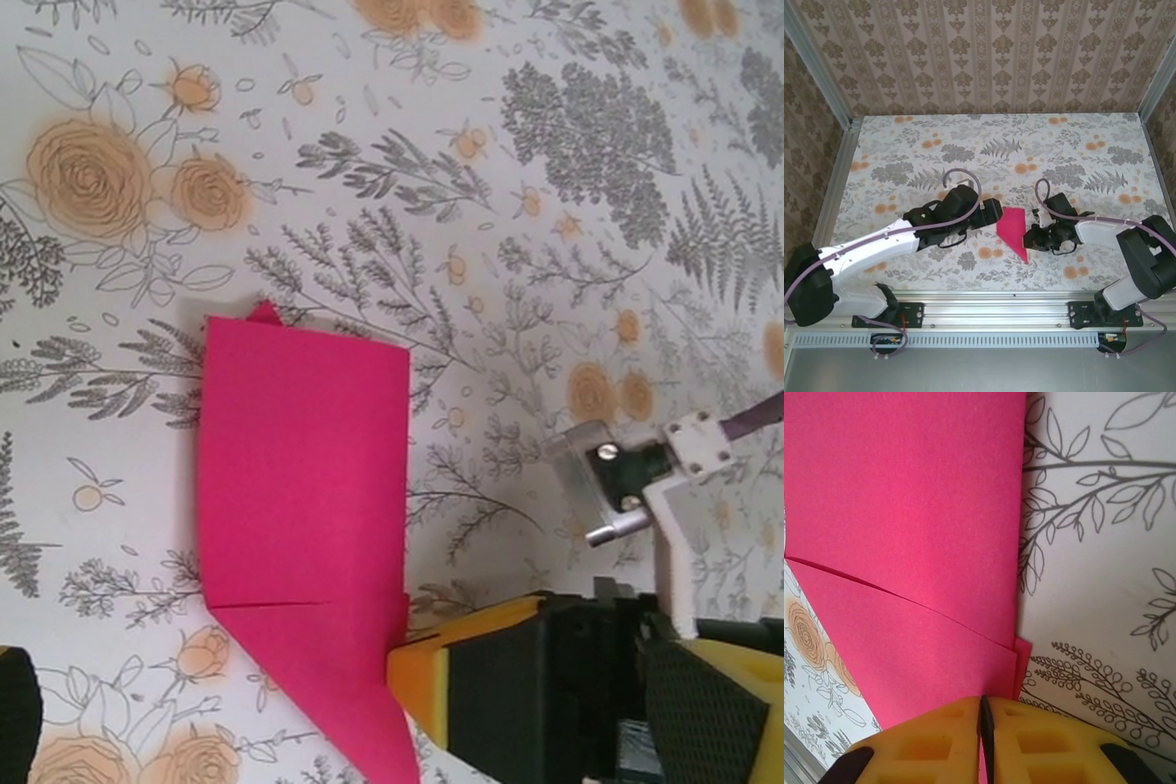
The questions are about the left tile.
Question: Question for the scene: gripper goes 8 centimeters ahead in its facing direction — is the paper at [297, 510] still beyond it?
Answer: yes

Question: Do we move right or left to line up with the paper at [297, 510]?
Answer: left

